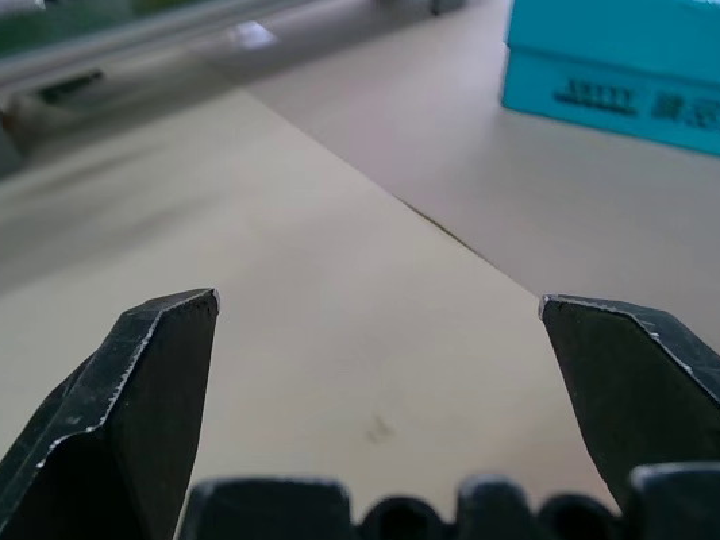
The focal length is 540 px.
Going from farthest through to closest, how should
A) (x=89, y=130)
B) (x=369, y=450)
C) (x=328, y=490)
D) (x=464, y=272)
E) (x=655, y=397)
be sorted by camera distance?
(x=89, y=130) → (x=464, y=272) → (x=369, y=450) → (x=655, y=397) → (x=328, y=490)

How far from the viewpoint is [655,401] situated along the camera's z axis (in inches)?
2.81

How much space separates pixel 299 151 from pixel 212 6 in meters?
0.132

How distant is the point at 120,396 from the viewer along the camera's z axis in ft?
0.198

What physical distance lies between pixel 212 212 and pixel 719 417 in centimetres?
28.3

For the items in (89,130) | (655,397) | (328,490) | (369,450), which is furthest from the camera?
(89,130)

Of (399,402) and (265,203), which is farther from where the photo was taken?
(265,203)

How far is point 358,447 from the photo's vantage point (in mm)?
200

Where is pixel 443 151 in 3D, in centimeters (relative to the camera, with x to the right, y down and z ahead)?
(5.5, -7.8, 35.8)

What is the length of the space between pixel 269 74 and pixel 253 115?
0.068 metres

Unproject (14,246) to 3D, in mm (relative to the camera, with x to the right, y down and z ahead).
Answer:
(-191, -13, 288)

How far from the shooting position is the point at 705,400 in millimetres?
63

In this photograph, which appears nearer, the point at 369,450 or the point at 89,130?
the point at 369,450

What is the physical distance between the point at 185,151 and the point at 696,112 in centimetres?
32.6

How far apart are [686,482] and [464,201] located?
0.273m

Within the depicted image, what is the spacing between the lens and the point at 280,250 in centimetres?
28.4

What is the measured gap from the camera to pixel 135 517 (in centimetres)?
6.2

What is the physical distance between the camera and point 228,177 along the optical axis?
336 millimetres

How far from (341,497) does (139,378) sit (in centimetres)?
3.0

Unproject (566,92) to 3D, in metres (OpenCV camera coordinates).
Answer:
(0.139, -0.119, 0.365)

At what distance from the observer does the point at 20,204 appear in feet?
1.041

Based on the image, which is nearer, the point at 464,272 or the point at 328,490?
the point at 328,490

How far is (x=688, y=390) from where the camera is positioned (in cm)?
6.6
